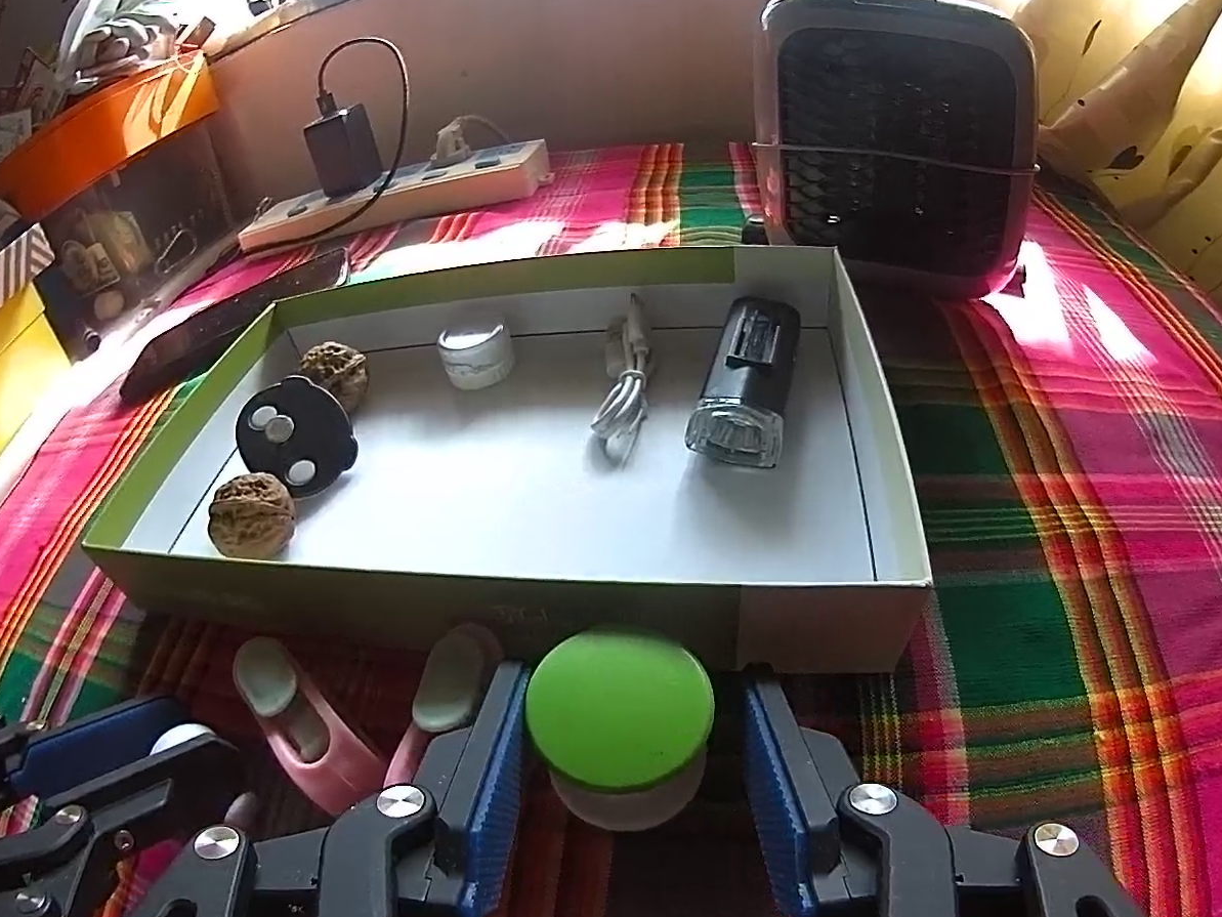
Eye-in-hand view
In the real world, how wide is the round lime-green lid near (x=619, y=705) in cm? Reply in plain English.
=> I'd put it at 3.2 cm.
Which is the more distant of the small heater near (x=897, y=105) and the black phone near (x=192, y=344)? Reply in plain English.
=> Looks like the black phone.
Please determine how far apart the round lime-green lid near (x=619, y=705) and the black phone near (x=192, y=344) are. Answer in cm. Reply in plain English.
=> It comes to 34.0 cm.
